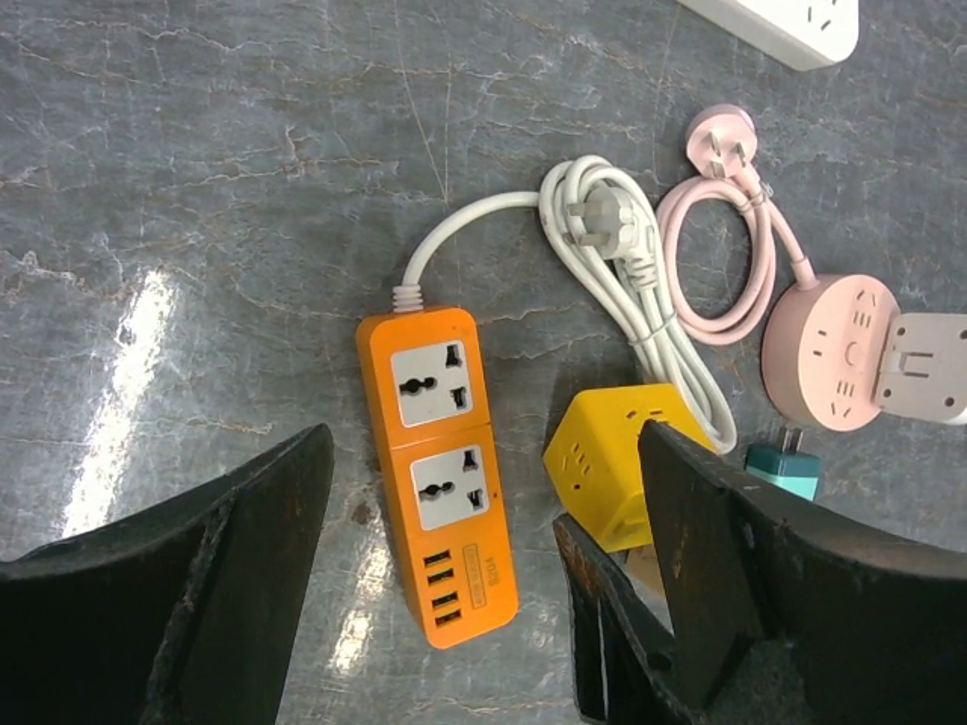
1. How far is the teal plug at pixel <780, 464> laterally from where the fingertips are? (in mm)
Right: 180 mm
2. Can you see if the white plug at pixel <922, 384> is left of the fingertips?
No
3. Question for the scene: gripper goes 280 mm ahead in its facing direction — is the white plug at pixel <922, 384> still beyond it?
No
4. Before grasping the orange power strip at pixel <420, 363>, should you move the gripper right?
No
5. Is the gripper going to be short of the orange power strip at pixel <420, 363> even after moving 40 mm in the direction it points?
Yes
